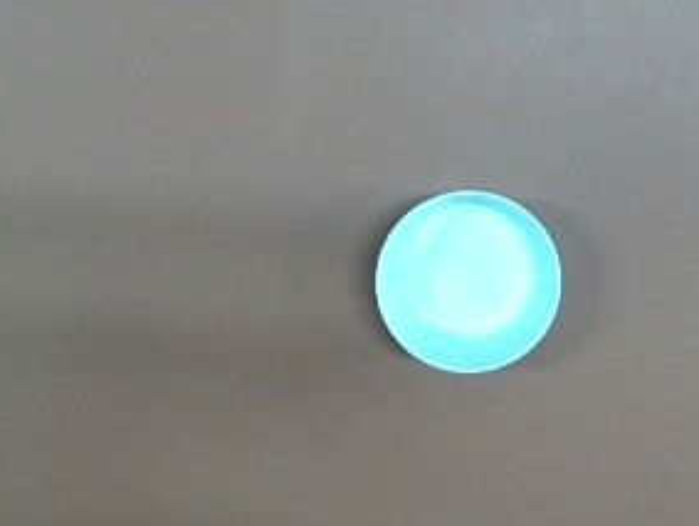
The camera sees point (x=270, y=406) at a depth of 0.691 metres.
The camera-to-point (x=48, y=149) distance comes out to 0.677 metres.
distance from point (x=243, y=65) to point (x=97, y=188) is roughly 0.133 metres
